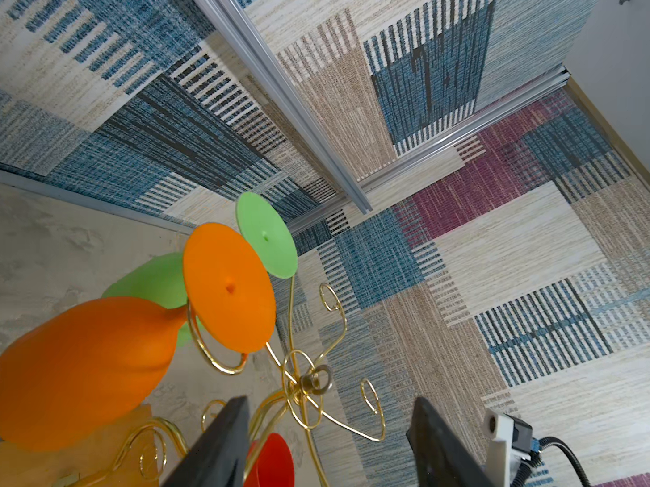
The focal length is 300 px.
> Camera-to-point <456, 41> range in cm?
Approximately 52.3 cm.
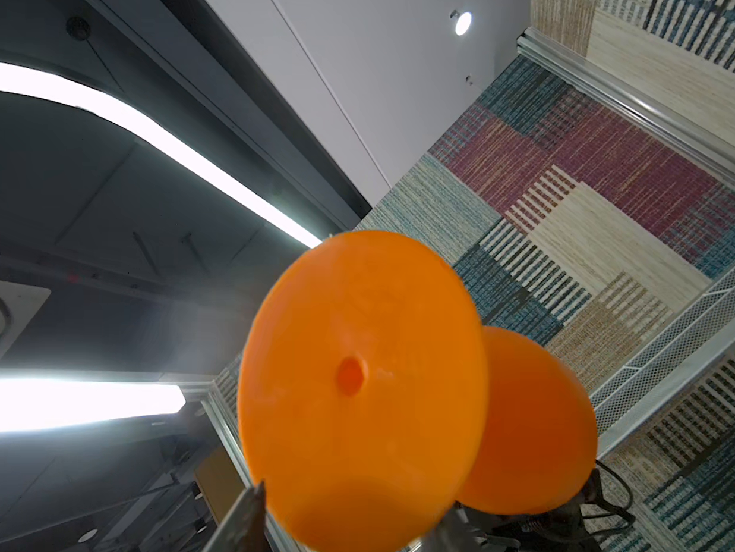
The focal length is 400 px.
> Camera-to-point <117, 389> range in cm?
Approximately 69.0 cm.
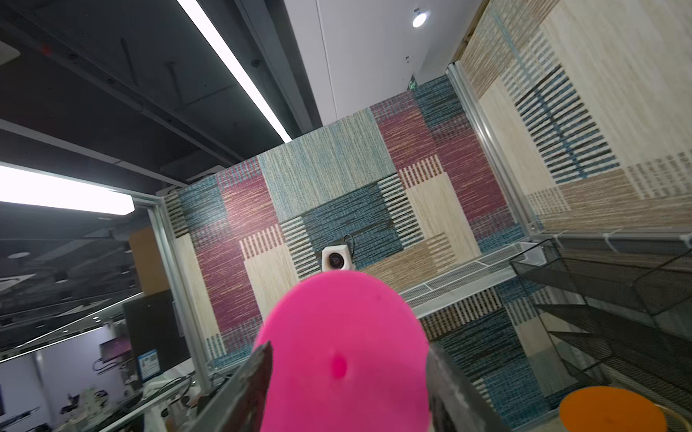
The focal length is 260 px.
> Camera-to-point <653, 307> range in cm?
Approximately 36.0 cm.
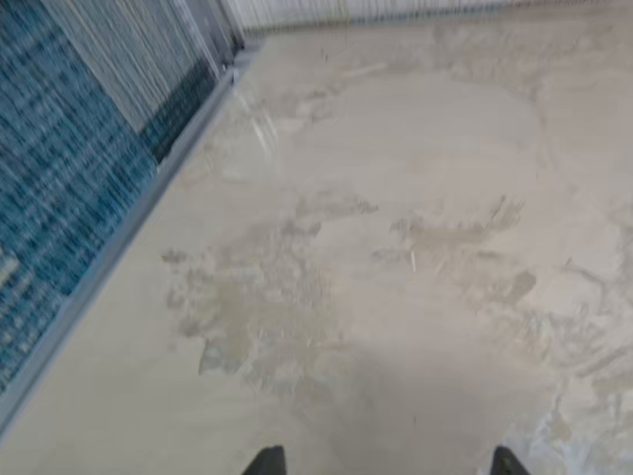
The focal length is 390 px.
> Camera-to-point <179, 63> range in cm?
Approximately 43.8 cm.
